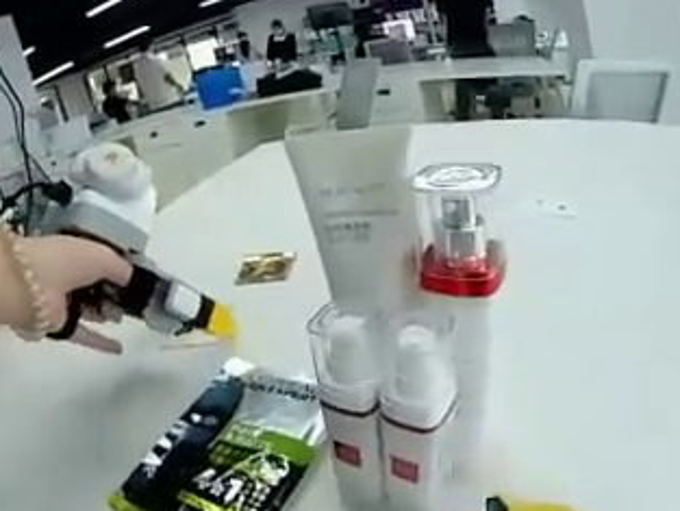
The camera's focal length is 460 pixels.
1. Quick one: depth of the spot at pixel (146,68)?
3932 millimeters.
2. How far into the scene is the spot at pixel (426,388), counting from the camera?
174 millimeters.
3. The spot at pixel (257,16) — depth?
5232 millimeters.
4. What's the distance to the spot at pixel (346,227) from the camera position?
218 millimeters.
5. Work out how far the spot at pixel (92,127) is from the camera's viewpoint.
3580 millimeters.
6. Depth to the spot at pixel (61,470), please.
272 millimeters.
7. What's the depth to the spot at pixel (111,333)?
456 millimeters.
